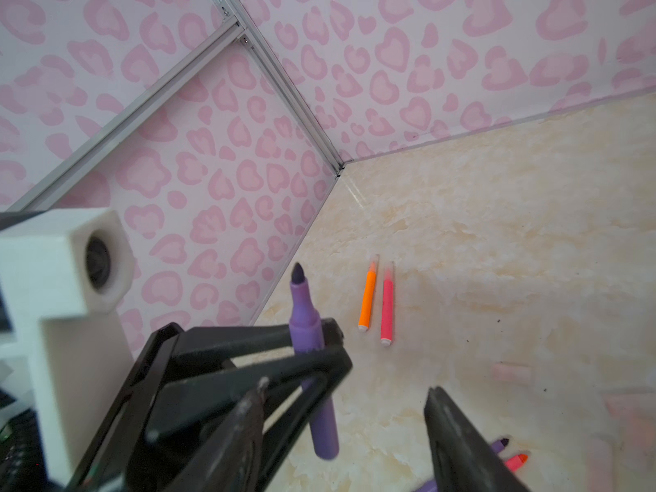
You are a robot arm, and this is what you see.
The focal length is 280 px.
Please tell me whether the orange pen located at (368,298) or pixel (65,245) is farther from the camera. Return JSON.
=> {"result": "orange pen located at (368,298)"}
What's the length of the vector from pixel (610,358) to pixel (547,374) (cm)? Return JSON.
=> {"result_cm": 5}
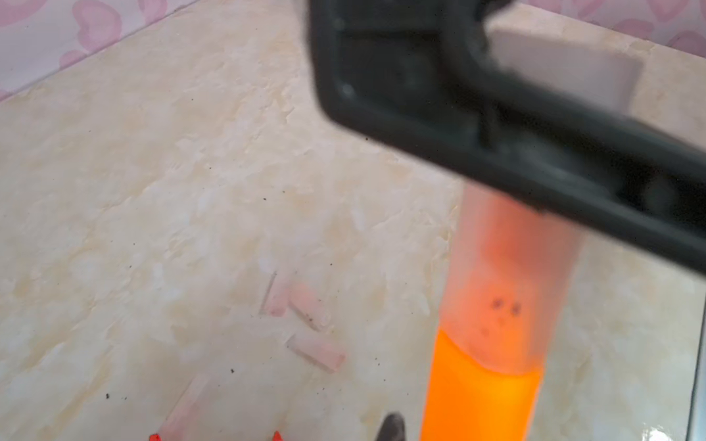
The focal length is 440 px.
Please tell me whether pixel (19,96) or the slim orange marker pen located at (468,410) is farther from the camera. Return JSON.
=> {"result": "pixel (19,96)"}
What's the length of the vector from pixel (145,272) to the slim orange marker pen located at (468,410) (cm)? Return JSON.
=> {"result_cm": 38}
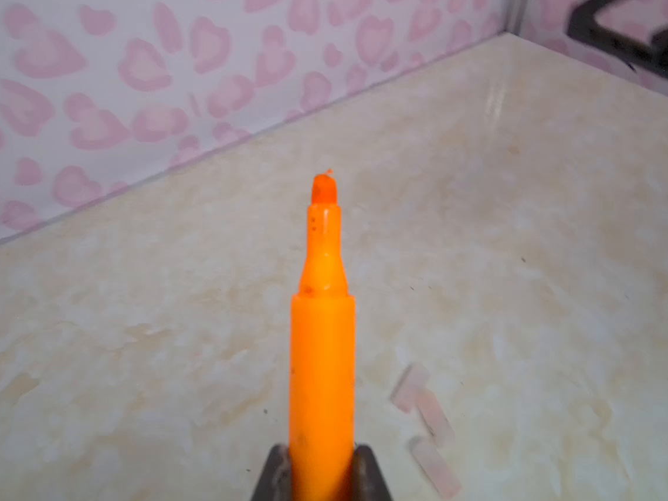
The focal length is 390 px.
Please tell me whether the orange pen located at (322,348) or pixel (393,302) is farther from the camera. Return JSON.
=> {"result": "pixel (393,302)"}
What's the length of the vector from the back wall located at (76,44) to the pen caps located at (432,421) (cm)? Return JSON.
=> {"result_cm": 53}
